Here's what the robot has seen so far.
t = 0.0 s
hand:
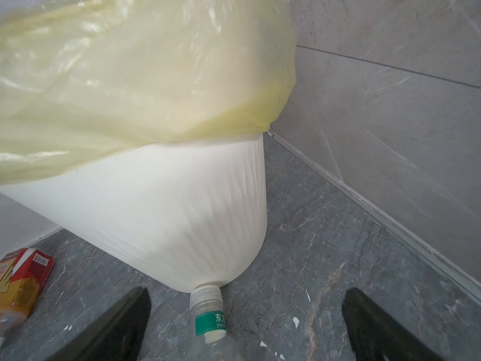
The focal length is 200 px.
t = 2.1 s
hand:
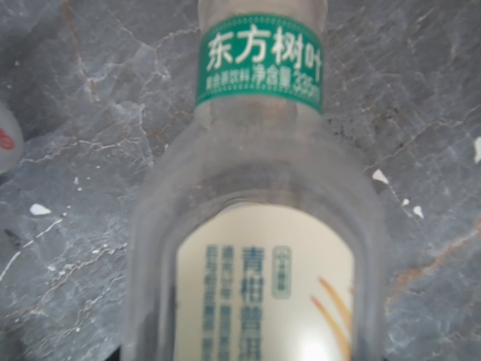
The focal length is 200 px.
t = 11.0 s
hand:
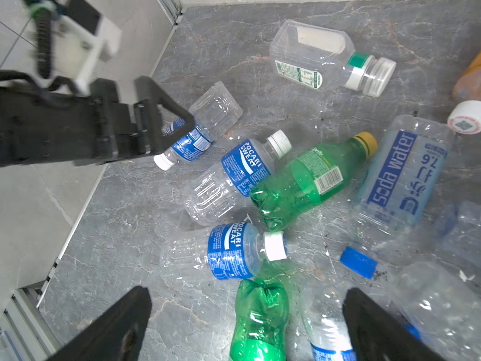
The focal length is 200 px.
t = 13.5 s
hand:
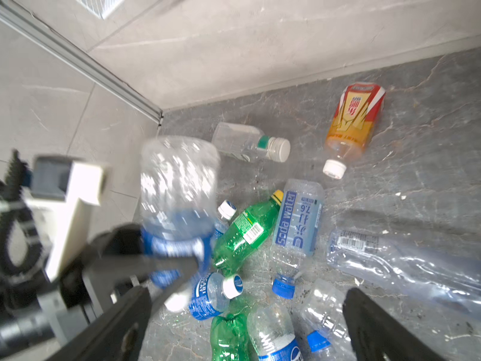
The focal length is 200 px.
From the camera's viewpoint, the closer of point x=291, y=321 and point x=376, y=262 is point x=376, y=262.
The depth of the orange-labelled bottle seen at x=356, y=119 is 11.1 in.
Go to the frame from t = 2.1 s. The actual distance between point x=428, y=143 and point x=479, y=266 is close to 2.5 in.
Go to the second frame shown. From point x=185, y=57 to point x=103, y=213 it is 3.1 in.
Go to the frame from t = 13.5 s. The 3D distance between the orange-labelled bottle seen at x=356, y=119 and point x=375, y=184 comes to 3.8 in.
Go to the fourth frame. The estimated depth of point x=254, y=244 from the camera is 12.9 in.
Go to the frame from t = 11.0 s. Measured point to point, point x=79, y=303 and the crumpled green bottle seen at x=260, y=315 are 14.4 in apart.
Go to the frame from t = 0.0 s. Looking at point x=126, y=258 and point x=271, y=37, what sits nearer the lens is point x=271, y=37.
